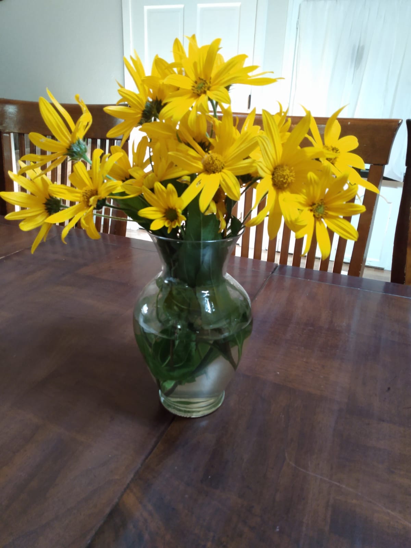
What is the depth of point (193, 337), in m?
0.39
